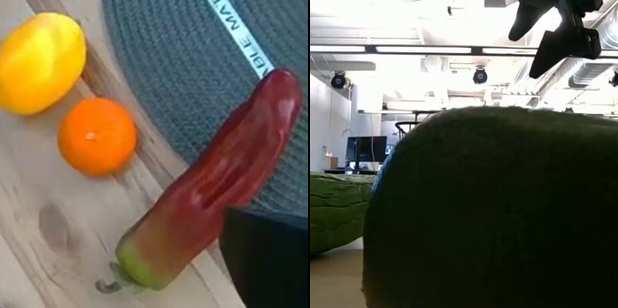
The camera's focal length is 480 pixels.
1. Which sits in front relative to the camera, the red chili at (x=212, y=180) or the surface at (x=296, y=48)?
The red chili at (x=212, y=180).
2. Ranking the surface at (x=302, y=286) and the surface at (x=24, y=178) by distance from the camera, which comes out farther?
The surface at (x=24, y=178).
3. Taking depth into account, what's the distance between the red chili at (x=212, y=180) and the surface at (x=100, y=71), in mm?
100 mm.
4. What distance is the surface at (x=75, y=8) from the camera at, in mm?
304 mm.
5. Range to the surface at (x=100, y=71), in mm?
295 mm.
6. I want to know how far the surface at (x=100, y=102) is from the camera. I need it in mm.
269 mm.
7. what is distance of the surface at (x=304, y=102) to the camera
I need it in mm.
282 mm.
